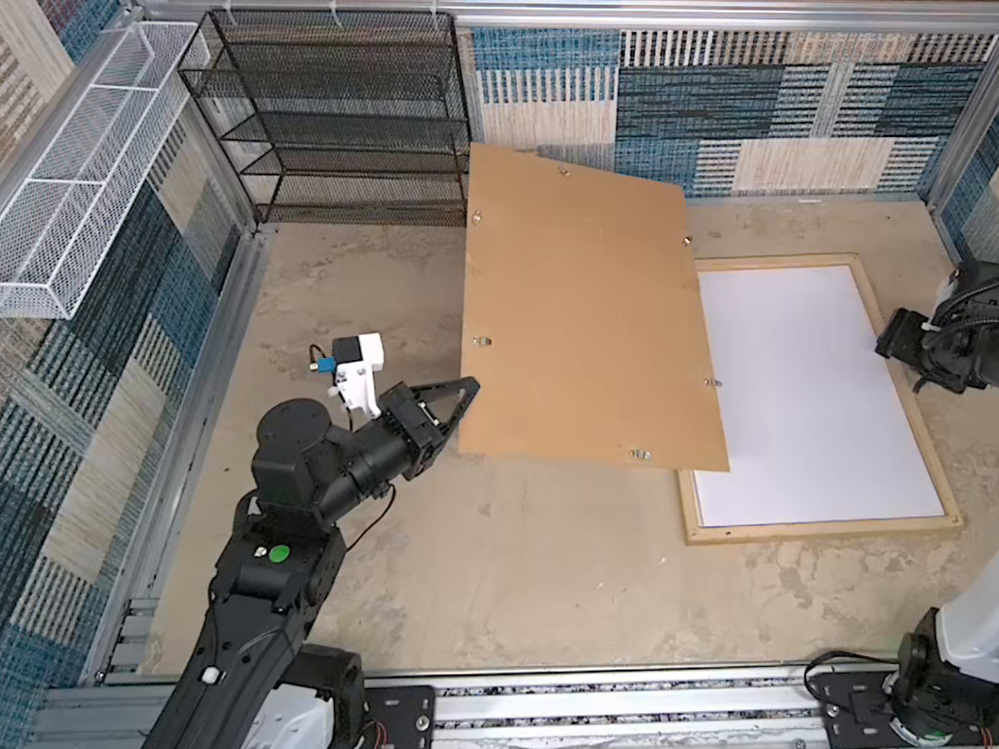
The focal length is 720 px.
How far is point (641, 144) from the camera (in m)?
1.191
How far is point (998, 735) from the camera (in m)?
0.739
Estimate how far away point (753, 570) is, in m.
0.853
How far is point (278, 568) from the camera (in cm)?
55.8
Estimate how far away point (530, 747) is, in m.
0.739
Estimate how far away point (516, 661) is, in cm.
79.4
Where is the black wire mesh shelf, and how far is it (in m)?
(294, 92), 1.083 m
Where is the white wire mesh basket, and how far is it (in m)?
(42, 250), 0.720 m
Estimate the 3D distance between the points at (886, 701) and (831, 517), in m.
0.196
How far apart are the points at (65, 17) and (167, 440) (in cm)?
56.3
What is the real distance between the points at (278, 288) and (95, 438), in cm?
34.2
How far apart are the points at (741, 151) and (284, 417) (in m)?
0.880
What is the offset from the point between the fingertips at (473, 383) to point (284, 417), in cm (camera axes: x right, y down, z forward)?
-13.2, 0.4, -15.8
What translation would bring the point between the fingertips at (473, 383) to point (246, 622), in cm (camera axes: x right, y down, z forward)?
-13.8, 14.3, -21.4
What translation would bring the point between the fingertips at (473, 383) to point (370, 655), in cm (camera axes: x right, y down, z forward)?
-12.1, 31.1, 5.9
